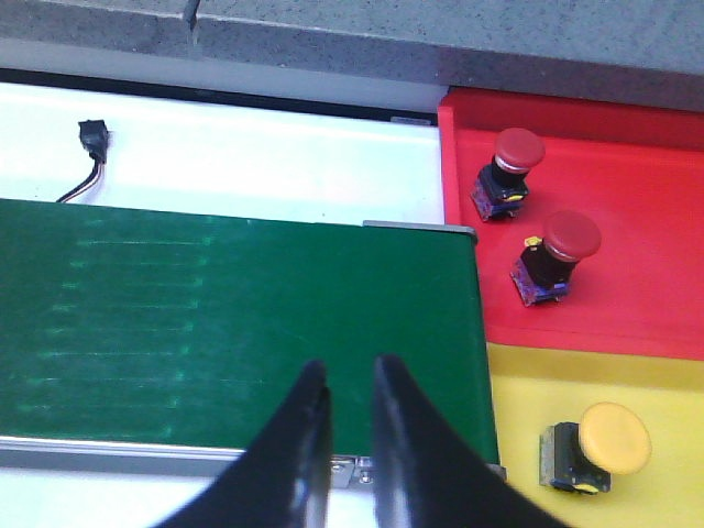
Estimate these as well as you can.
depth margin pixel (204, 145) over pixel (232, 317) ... 16.3 centimeters
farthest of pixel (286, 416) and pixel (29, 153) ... pixel (29, 153)
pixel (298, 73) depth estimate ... 48.7 centimeters
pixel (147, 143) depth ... 47.9 centimeters
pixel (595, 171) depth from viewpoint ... 50.5 centimeters
